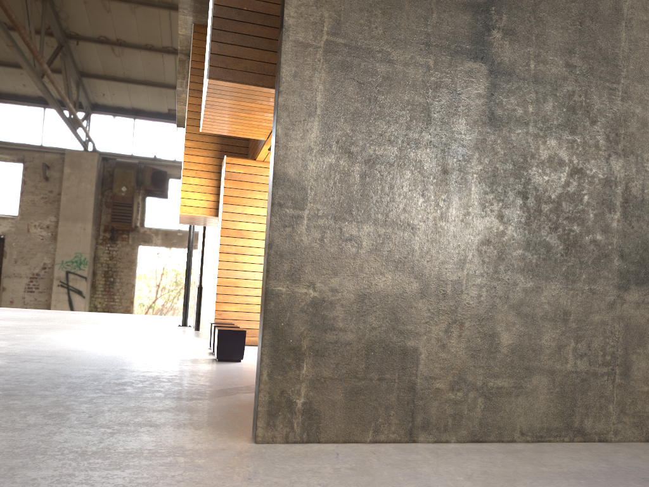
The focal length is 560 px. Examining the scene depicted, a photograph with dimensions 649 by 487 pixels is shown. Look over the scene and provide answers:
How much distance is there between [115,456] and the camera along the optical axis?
2668mm

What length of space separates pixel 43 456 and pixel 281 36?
99.1 inches

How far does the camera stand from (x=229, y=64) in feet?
19.7

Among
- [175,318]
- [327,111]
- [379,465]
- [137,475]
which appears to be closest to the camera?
[137,475]

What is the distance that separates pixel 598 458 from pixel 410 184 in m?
1.90

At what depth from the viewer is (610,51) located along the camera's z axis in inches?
147

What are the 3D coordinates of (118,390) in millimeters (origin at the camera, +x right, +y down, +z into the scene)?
(-1612, 935, 4399)

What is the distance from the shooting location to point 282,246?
3.13 meters

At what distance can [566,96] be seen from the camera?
3.63 m

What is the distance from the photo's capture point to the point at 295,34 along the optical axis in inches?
126

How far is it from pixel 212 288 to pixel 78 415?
9787 mm

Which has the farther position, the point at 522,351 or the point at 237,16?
the point at 237,16

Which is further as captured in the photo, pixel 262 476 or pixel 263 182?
pixel 263 182

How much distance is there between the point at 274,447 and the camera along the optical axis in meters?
3.00

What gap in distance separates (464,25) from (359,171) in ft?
3.84

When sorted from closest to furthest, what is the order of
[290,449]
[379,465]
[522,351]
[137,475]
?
1. [137,475]
2. [379,465]
3. [290,449]
4. [522,351]

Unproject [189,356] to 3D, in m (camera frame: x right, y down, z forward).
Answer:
(-1.73, 1.08, 7.18)

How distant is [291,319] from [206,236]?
1031 centimetres

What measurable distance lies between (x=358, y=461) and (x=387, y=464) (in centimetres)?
15

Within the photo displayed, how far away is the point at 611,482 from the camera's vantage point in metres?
2.73

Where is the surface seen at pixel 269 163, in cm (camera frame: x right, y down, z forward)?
(-92, -180, 936)

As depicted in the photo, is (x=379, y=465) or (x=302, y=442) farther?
(x=302, y=442)

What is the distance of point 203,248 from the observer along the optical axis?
1235 centimetres
